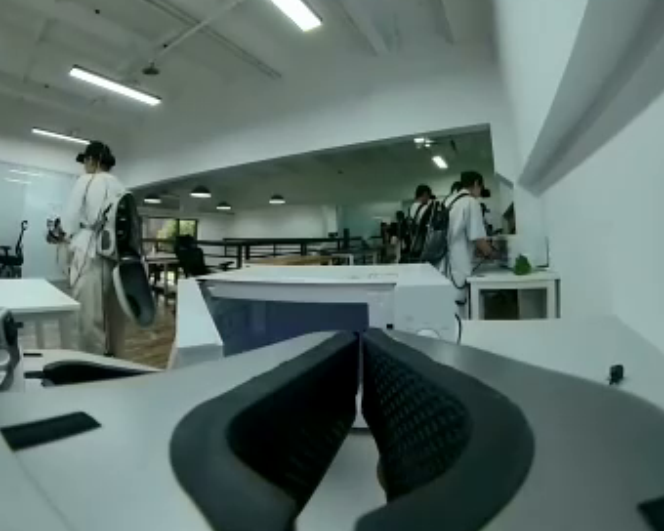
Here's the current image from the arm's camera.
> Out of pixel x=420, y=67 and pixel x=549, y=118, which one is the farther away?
pixel x=420, y=67
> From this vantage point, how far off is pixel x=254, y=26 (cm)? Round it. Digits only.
249
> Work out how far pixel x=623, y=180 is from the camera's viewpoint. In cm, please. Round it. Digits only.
60
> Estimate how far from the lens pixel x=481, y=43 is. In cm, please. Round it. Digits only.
219
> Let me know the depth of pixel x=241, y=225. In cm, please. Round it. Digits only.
567
